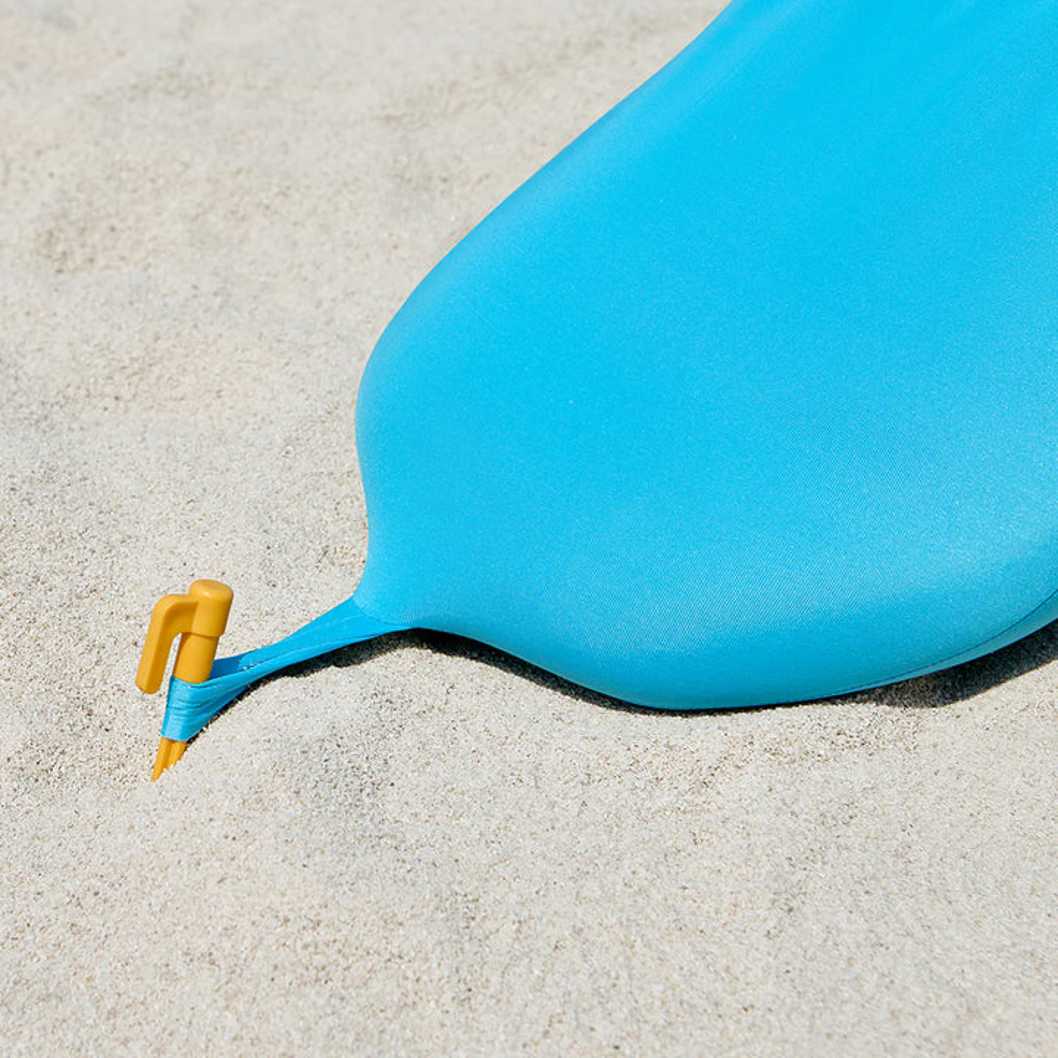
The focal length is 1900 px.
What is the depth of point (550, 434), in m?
0.781
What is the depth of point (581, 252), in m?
0.800
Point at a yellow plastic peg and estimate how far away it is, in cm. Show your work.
Location: (190, 651)
Endpoints: (152, 781), (202, 581)
Size in pixels = √((202 - 152)² + (781 - 581)²) = 206 px
Actual size ≈ 8.1 cm
Depth = focal length · actual size / size in pixels = 1900 · 8.1 / 206 = 74.7 cm
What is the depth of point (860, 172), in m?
0.789
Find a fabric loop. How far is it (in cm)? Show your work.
Location: (265, 663)
Endpoints: (162, 722), (400, 625)
Size in pixels = √((400 - 162)² + (722 - 625)²) = 257 px
Actual size ≈ 10.5 cm
Depth = focal length · actual size / size in pixels = 1900 · 10.5 / 257 = 77.6 cm
